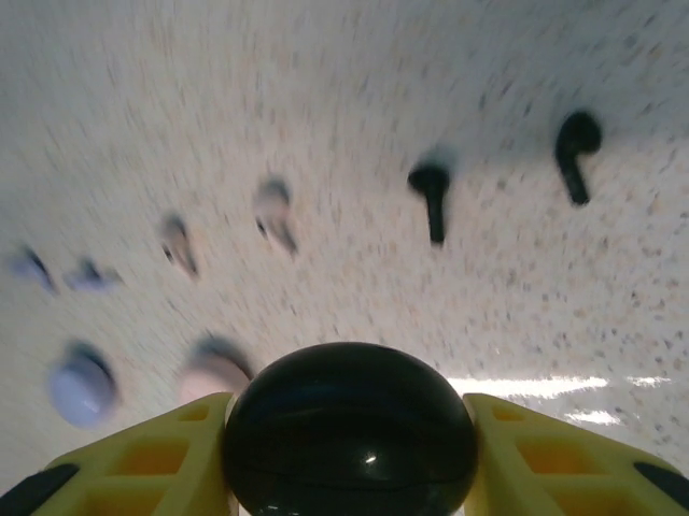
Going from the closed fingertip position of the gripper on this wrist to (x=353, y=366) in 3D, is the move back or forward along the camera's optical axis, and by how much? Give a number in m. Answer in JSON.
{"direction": "back", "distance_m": 0.019}

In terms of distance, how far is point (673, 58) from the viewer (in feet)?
0.433

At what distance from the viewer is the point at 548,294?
16.3 cm

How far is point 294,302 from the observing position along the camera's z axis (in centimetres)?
21.0

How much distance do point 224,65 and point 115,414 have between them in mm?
244

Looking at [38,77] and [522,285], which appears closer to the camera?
[522,285]

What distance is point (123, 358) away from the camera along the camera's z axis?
273 mm

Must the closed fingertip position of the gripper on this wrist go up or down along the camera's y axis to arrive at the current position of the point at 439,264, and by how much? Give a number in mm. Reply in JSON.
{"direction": "up", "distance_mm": 33}

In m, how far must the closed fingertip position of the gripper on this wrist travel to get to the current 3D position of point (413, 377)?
0.026

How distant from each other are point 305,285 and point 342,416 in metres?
0.138

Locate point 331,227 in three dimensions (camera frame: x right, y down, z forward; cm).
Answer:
(-0.7, -1.6, 19.2)

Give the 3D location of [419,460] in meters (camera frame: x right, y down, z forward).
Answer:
(0.012, 0.033, 0.070)

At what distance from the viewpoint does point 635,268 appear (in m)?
0.150

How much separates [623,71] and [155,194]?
217 millimetres

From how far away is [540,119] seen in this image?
0.150 m

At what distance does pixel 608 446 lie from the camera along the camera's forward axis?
0.067 m

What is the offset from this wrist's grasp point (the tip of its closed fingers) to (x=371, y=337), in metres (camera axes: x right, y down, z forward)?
(0.011, 0.000, 0.105)

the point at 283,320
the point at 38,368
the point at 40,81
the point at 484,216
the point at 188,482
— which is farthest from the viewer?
the point at 38,368

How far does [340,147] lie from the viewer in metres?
0.182

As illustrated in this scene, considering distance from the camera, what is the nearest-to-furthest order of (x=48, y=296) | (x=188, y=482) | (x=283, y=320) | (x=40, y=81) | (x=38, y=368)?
(x=188, y=482)
(x=283, y=320)
(x=40, y=81)
(x=48, y=296)
(x=38, y=368)

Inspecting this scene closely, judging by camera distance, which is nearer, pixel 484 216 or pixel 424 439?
pixel 424 439

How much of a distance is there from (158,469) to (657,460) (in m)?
0.081

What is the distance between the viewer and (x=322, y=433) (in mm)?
69

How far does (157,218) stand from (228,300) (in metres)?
0.061

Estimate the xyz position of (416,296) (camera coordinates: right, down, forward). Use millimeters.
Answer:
(31, 15, 185)

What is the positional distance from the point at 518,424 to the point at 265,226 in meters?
0.143
